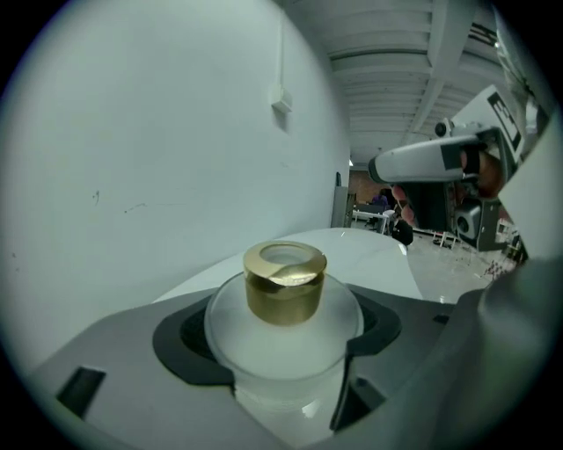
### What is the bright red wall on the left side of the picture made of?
The wall on the left is white rather than red, and its material can't be told for certain.

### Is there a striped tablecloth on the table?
No, the table surface is plain white with no striped cloth on it.

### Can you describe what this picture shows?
A wide-angle view shows a gripper around a translucent round container with a gold-coloured ring-shaped piece at its top, beside a white wall, with a white table and a robot arm in the background.

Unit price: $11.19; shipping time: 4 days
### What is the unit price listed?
$11.19

### Can you measure the surface at (344, 247) to the surface at (177, 209)? Give it in centimeters. Roughly is fine. Spell it out.
Fifty-eight centimetres

### Depth estimate for the point at pixel (281, 104), please. Give it in centimeters. Roughly is fine. Spell it out.
Forty centimetres

### The surface at (287, 235) from the surface at (373, 117), distance? Give it in centimeters. Roughly is fine. Spell it out.
Three hundred nine centimetres

### Compute the norm of the vector from the surface at (371, 243) to the point at pixel (281, 104). Give it in centimeters. Roughly is fine. Spell it out.
Seventy-one centimetres

